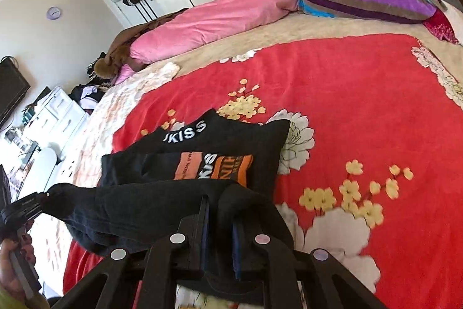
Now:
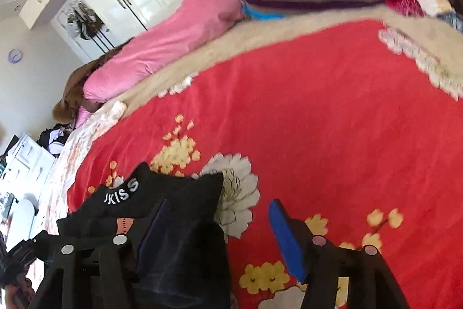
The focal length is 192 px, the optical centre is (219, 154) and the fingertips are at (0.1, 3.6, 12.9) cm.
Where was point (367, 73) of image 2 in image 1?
[397, 77]
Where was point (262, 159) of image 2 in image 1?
[317, 119]
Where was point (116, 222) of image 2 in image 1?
[179, 156]
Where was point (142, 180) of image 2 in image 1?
[211, 122]
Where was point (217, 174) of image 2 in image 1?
[286, 121]
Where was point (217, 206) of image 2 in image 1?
[283, 145]
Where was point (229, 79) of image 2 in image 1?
[290, 58]
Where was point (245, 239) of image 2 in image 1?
[303, 171]
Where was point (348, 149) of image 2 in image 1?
[377, 124]
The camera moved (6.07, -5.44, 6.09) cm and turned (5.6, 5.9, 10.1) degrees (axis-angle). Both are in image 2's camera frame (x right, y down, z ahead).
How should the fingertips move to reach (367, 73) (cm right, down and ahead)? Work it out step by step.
Match in image 1: (397, 77)
Lens distortion: too large to triangulate
Depth by eye ≈ 19.4 cm
Right of the camera ≈ 21.1 cm
Down from the camera ≈ -11.4 cm
From the fingertips = (right, down, depth) - fingertips = (21.1, -11.4, 19.4) - (0.1, 3.6, 12.9) = (21.0, -15.0, 6.5) cm
Between the fingers? no
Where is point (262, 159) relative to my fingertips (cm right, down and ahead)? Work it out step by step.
Match in image 1: (317, 119)
Lens distortion: too large to triangulate
Depth by eye ≈ 21.1 cm
Right of the camera ≈ 4.9 cm
Down from the camera ≈ 0.5 cm
From the fingertips = (right, down, depth) - fingertips = (4.9, 0.5, 21.1) - (0.1, 3.6, 12.9) = (4.8, -3.1, 8.2) cm
Between the fingers? no
